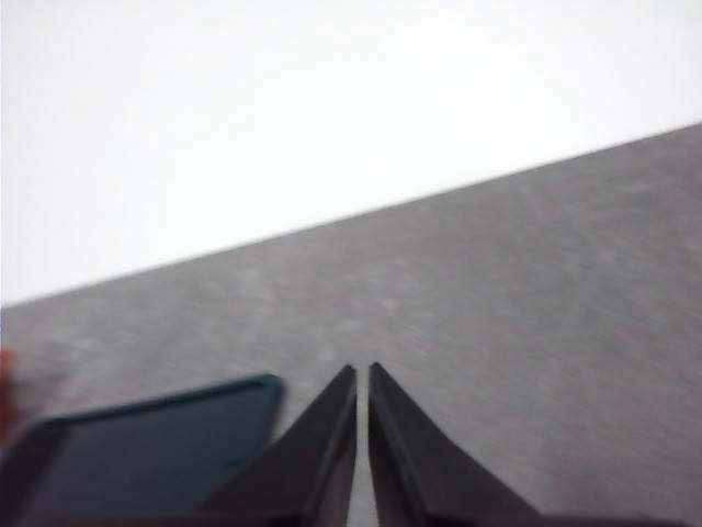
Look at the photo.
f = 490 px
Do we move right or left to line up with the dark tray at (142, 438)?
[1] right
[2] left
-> 2
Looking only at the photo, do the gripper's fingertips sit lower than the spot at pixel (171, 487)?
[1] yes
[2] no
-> 2
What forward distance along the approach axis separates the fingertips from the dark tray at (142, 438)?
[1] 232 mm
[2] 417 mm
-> 1
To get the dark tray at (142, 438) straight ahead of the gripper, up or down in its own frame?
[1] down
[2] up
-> 1
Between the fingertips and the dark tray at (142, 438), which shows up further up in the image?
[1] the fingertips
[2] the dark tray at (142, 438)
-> 1
